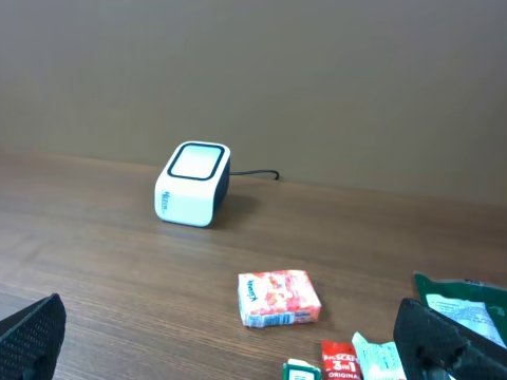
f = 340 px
### Left or right: which way must the jaws travel to line up with the red sachet?
Right

### How far ahead, along the approach direction, is the red sachet from the gripper fingers?
5.2 inches

### What vertical offset, in the gripper frame, lies between the red sachet and the gripper's approach axis?
Down by 7.1 inches

